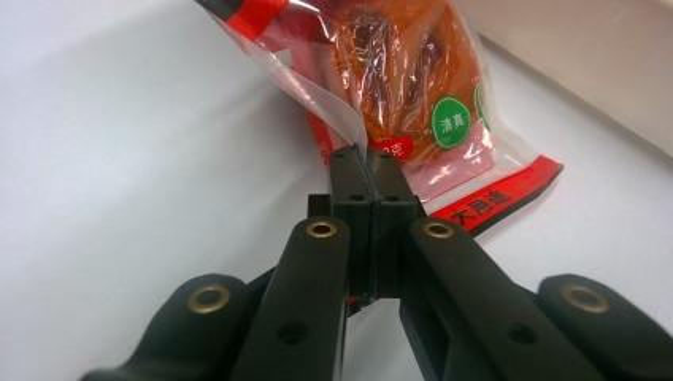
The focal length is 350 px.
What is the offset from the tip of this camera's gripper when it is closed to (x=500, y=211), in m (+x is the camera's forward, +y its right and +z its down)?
(0.003, 0.048, 0.011)

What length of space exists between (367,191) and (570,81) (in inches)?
4.80

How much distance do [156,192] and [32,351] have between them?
0.175ft

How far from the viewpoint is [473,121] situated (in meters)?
0.112

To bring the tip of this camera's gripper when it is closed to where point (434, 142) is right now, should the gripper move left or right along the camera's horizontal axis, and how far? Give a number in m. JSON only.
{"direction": "right", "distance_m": 0.025}

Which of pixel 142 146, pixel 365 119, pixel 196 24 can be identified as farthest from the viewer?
pixel 196 24

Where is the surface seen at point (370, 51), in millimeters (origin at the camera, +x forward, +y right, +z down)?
(104, 10, -42)

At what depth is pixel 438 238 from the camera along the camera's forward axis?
0.234ft

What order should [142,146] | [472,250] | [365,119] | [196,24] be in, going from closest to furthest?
[472,250]
[365,119]
[142,146]
[196,24]

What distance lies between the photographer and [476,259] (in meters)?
0.066

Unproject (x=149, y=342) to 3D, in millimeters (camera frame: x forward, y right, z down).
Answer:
(50, -27, 22)

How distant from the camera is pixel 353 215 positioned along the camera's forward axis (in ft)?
0.266

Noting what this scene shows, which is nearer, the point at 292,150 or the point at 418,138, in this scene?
the point at 418,138

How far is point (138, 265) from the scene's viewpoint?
105 millimetres

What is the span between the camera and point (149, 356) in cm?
4.8

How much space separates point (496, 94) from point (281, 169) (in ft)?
0.342

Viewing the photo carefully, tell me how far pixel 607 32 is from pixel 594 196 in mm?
61

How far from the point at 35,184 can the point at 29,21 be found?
0.084 metres

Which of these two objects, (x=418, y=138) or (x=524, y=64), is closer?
(x=418, y=138)

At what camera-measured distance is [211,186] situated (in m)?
0.120

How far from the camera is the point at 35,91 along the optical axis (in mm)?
131

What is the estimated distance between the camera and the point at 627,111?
0.456 feet

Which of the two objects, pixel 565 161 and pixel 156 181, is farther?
pixel 565 161

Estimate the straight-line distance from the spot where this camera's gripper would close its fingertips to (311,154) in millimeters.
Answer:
29

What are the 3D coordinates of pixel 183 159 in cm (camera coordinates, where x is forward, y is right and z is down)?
(12.4, -5.5, -1.1)

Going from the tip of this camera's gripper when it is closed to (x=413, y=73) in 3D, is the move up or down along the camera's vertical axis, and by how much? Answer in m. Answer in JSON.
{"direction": "up", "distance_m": 0.031}

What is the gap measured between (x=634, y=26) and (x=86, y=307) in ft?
0.648
